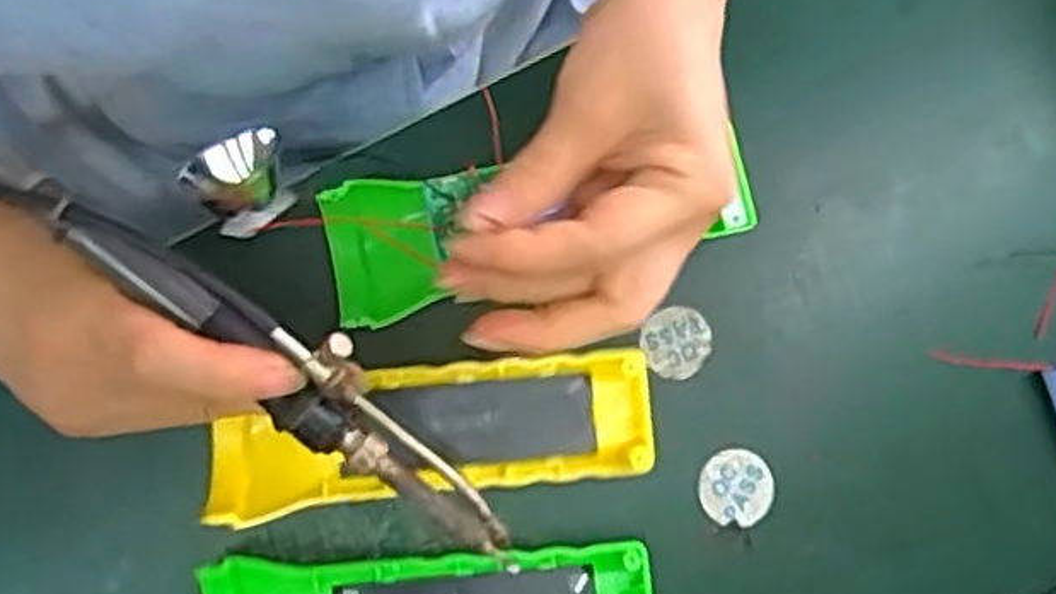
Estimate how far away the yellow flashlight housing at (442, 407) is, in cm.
36.9
